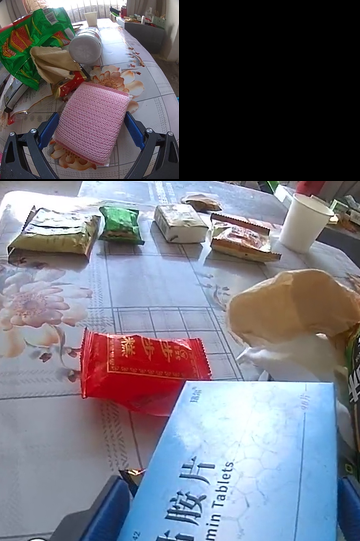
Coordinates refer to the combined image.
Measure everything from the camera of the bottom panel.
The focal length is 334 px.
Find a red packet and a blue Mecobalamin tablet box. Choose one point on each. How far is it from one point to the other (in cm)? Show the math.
Red packet: pixel (141, 371), depth: about 22.4 cm
Blue Mecobalamin tablet box: pixel (227, 538), depth: about 9.5 cm
Gap across the image: about 8.5 cm
Depth gap = 22.4 - 9.5 = 12.9 cm
Distance = sqrt(gap across the image^2 + depth gap^2) = sqrt(8.5^2 + 12.9^2) = 15.4 cm
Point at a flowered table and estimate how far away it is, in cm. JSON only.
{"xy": [22, 445], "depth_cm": 18.6}
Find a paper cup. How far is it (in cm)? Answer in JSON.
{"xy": [303, 221], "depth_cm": 45.8}
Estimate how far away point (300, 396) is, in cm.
14.5
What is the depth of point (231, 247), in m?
0.407
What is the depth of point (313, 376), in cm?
22.7
